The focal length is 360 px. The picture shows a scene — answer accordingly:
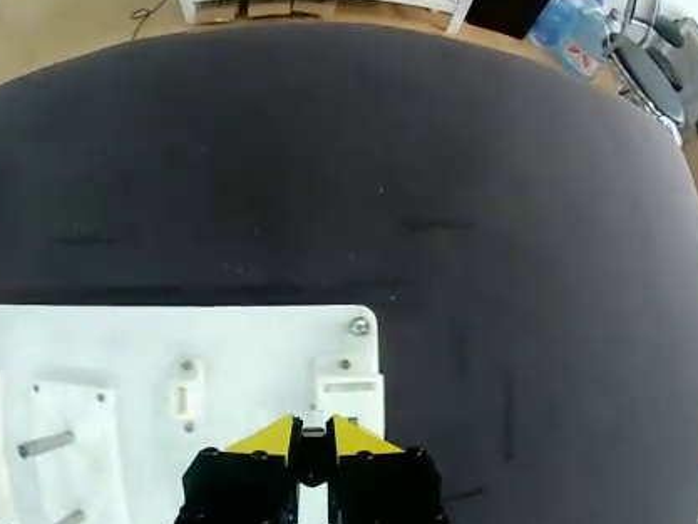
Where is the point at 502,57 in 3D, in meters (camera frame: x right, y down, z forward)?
(0.138, -0.184, 0.256)

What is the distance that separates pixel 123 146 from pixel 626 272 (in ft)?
1.237

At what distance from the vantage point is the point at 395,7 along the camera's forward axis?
1155 mm

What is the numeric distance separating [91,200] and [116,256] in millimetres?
47

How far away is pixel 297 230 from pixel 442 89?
0.152 m

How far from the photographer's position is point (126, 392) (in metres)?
0.148

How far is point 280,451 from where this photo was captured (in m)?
0.083

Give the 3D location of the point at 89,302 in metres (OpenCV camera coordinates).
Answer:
(-0.147, 0.020, 0.162)

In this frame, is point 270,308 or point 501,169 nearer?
point 270,308

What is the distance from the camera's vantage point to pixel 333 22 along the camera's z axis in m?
0.238

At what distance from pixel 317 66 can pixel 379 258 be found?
145mm

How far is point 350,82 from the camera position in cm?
22.1

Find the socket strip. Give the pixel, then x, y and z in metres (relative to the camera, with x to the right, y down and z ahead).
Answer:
[349,395], at (0.000, 0.057, 0.144)

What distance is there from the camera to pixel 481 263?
19.9cm

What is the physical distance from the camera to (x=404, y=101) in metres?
0.223

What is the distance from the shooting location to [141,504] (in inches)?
5.18

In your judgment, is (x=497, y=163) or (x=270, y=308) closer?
(x=270, y=308)

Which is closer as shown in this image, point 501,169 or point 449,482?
point 449,482
